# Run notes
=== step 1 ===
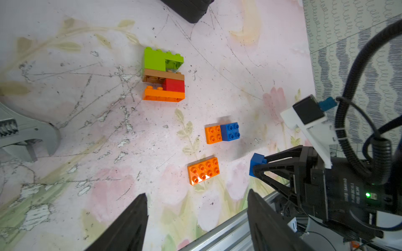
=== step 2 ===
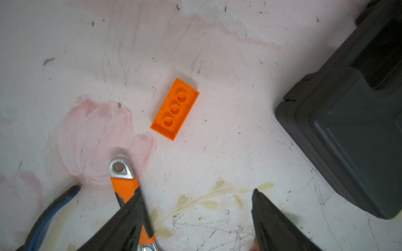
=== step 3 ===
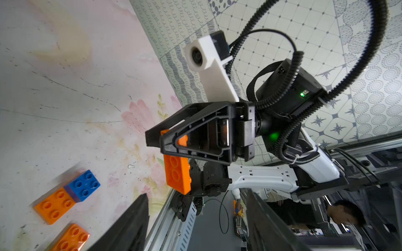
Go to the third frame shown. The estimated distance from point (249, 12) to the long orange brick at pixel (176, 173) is 59.0 centimeters.
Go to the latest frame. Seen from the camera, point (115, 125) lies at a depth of 32.6 centimeters.
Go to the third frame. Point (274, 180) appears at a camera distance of 40.1 centimeters.
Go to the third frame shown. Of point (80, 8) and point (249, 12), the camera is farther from point (249, 12).
